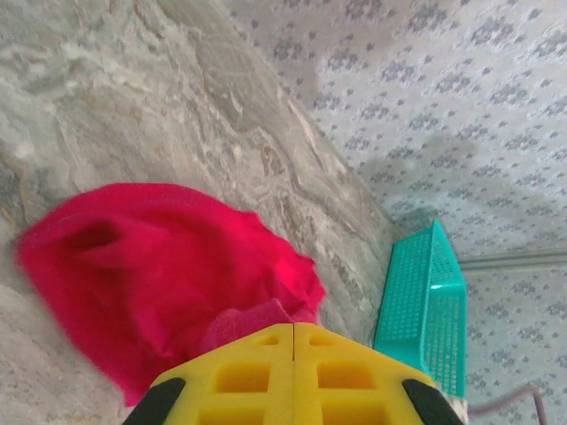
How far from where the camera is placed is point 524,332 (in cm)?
82.5

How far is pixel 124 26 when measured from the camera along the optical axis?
35.6cm

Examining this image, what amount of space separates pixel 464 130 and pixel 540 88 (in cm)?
12.2

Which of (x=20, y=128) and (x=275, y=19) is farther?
(x=275, y=19)

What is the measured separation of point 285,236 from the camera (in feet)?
1.658

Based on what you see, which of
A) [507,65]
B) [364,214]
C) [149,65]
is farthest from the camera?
[364,214]

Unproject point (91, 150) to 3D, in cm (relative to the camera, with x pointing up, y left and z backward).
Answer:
(5.6, 17.5, -30.8)

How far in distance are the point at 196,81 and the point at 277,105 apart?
161 millimetres

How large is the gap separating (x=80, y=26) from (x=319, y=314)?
0.465m

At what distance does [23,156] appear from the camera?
0.266 metres

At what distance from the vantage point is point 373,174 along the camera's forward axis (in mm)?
752

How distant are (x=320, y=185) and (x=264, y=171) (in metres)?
0.147

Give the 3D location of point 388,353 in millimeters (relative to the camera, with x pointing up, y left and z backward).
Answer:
(-252, -180, -619)

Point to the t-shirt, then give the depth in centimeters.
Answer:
(151, 257), 28.3 centimeters

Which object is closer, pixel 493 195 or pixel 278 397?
pixel 278 397

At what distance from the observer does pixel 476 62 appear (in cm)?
49.6

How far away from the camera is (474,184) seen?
0.716 meters

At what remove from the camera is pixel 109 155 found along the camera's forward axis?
0.320 m
